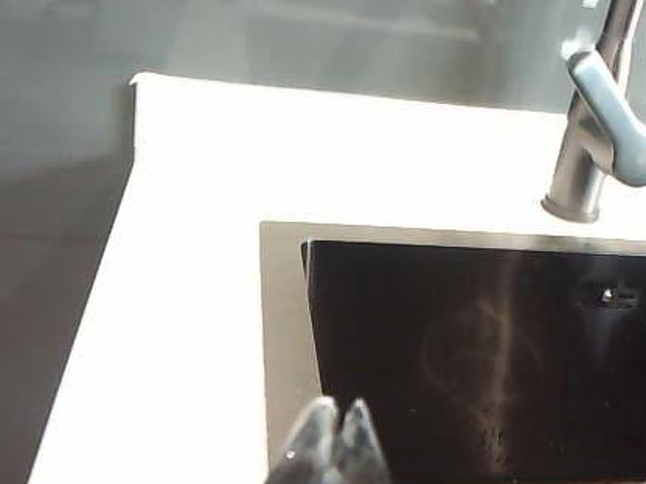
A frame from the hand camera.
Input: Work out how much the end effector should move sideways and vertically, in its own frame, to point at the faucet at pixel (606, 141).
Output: right 13.7 centimetres, then down 14.1 centimetres
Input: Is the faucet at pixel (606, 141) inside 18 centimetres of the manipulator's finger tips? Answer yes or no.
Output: no
